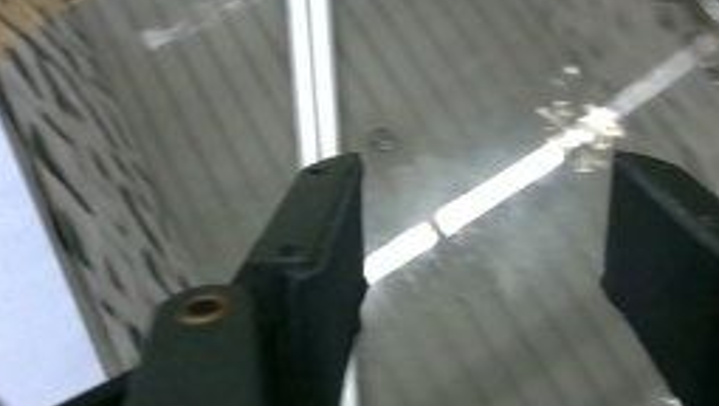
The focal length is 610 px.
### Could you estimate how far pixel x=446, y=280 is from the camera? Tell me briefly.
Around 195 mm.

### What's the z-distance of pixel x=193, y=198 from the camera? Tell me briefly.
About 215 mm.

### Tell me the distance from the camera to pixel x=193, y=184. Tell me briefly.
Estimated at 216 mm.

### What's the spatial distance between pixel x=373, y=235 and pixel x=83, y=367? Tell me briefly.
100 mm

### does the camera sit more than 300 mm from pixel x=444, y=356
No

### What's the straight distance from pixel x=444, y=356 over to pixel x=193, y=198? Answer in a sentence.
They're about 98 mm apart.

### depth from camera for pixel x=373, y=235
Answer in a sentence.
I'd say 202 mm.

